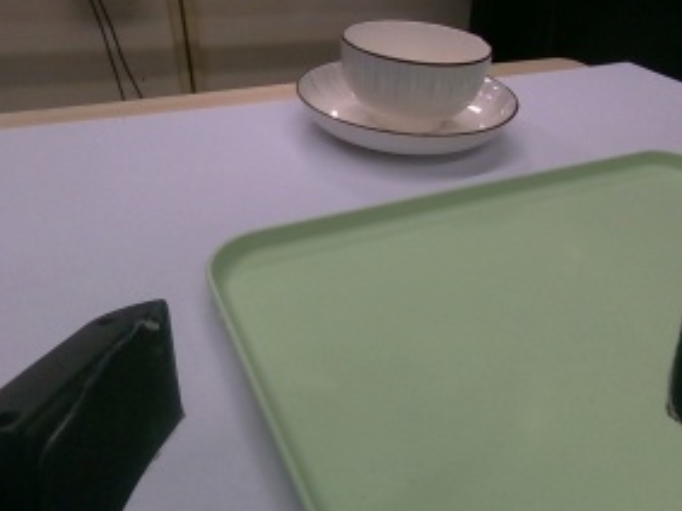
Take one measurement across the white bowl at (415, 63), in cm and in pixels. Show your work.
True span ≈ 10.2 cm
Edges: (343, 67), (481, 84)
Span in pixels = √((481 − 343)² + (84 − 67)²) = 139 px
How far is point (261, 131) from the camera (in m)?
0.423
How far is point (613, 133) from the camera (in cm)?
46.9
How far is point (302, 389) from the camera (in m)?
0.218
